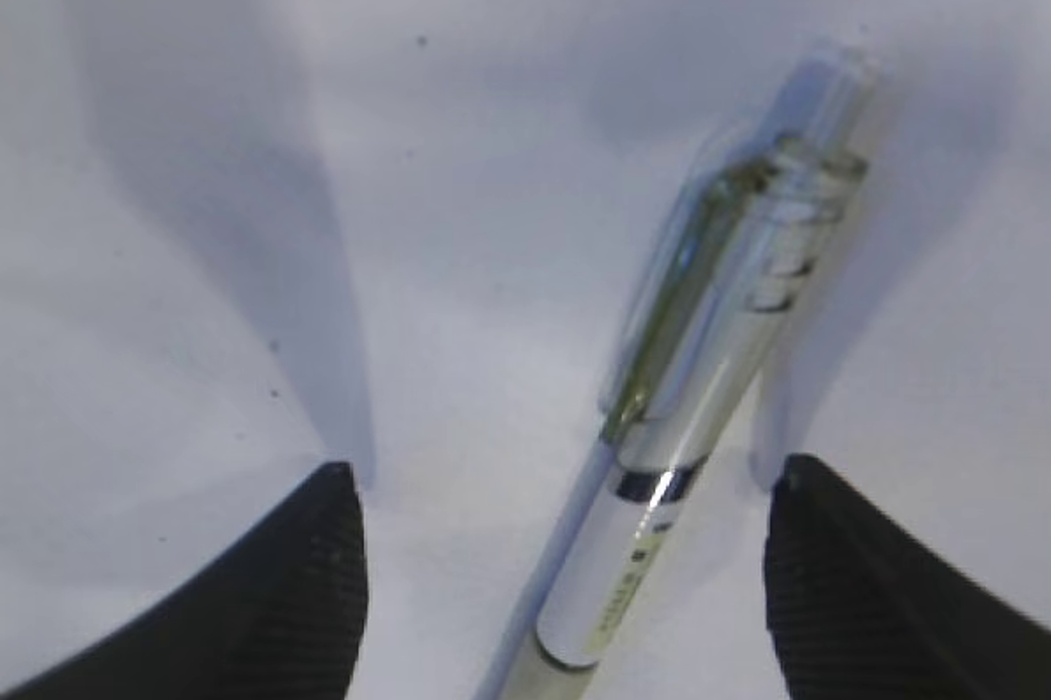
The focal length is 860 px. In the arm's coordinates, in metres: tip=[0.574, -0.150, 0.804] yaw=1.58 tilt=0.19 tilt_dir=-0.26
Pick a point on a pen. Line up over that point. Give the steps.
Pen: pixel (751, 225)
Spot straight below the gripper: (561, 455)
Gap right in the picture ~ 0.022 m
Gap up in the picture ~ 0.040 m
Picture right, in the arm's axes = (cos(yaw), sin(yaw)) = (cos(1.58), sin(1.58)) = (-0.009, 1.000)
Picture up, in the arm's axes = (-sin(yaw), cos(yaw)) = (-1.000, -0.009)
Move = gap right * picture right + gap up * picture up = 0.022 * (-0.009, 1.000) + 0.040 * (-1.000, -0.009) = (-0.040, 0.022) m
Goal = tip + move = (0.574, -0.150) + (-0.040, 0.022) = (0.534, -0.128) m
Length of the move = sqrt((-0.040)**2 + 0.022**2) = 0.046 m
Lined up already (within 0.02 m)? 0.046 >= 0.02, so no
